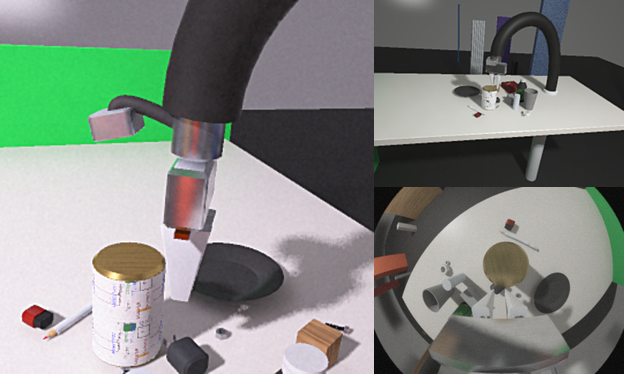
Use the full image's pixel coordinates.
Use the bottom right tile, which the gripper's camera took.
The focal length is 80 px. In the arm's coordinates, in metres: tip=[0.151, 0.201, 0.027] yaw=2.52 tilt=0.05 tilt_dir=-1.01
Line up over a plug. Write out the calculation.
Plug: at (496, 288)
Spot straight below the gripper: (500, 283)
Offset right in the picture ≈ -0.010 m
Offset up in the picture ≈ -0.014 m
Picture right, in the arm's axes = (cos(yaw), sin(yaw)) = (cos(2.52), sin(2.52)) = (-0.813, 0.582)
Picture up, in the arm's axes = (-sin(yaw), cos(yaw)) = (-0.582, -0.813)
Move = offset right * picture right + offset up * picture up = -0.010 * (-0.813, 0.582) + (-0.014) * (-0.582, -0.813) = (0.016, 0.006) m
New position = tip + move = (0.151, 0.201) + (0.016, 0.006) = (0.167, 0.207) m
Distance to move = sqrt(0.016^2 + 0.006^2) = 0.017 m
Lined up before moving (within 0.02 m)? 0.017 < 0.02, so yes
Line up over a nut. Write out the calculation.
Nut: at (518, 296)
Spot straight below the gripper: (500, 283)
Offset right in the picture ≈ 0.055 m
Offset up in the picture ≈ -0.046 m
Picture right, in the arm's axes = (cos(yaw), sin(yaw)) = (cos(2.52), sin(2.52)) = (-0.813, 0.582)
Picture up, in the arm's axes = (-sin(yaw), cos(yaw)) = (-0.582, -0.813)
Move = offset right * picture right + offset up * picture up = 0.055 * (-0.813, 0.582) + (-0.046) * (-0.582, -0.813) = (-0.018, 0.069) m
New position = tip + move = (0.151, 0.201) + (-0.018, 0.069) = (0.133, 0.270) m
Distance to move = sqrt((-0.018)^2 + 0.069^2) = 0.071 m
Lined up before moving (within 0.02 m)? 0.071 >= 0.02, so no
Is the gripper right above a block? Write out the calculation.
Block: at (471, 296)
Spot straight below the gripper: (500, 283)
Offset right in the picture ≈ -0.081 m
Offset up in the picture ≈ -0.035 m
Picture right, in the arm's axes = (cos(yaw), sin(yaw)) = (cos(2.52), sin(2.52)) = (-0.813, 0.582)
Picture up, in the arm's axes = (-sin(yaw), cos(yaw)) = (-0.582, -0.813)
Move = offset right * picture right + offset up * picture up = -0.081 * (-0.813, 0.582) + (-0.035) * (-0.582, -0.813) = (0.086, -0.019) m
New position = tip + move = (0.151, 0.201) + (0.086, -0.019) = (0.237, 0.182) m
Distance to move = sqrt(0.086^2 + (-0.019)^2) = 0.088 m
Lined up (within 0.02 m)? 0.088 >= 0.02, so no
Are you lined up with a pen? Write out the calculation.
Pen: at (519, 240)
Spot straight below the gripper: (500, 283)
Offset right in the picture ≈ 0.051 m
Offset up in the picture ≈ 0.119 m
Picture right, in the arm's axes = (cos(yaw), sin(yaw)) = (cos(2.52), sin(2.52)) = (-0.813, 0.582)
Picture up, in the arm's axes = (-sin(yaw), cos(yaw)) = (-0.582, -0.813)
Move = offset right * picture right + offset up * picture up = 0.051 * (-0.813, 0.582) + 0.119 * (-0.582, -0.813) = (-0.111, -0.067) m
New position = tip + move = (0.151, 0.201) + (-0.111, -0.067) = (0.040, 0.134) m
Distance to move = sqrt((-0.111)^2 + (-0.067)^2) = 0.130 m
Lined up (within 0.02 m)? 0.130 >= 0.02, so no
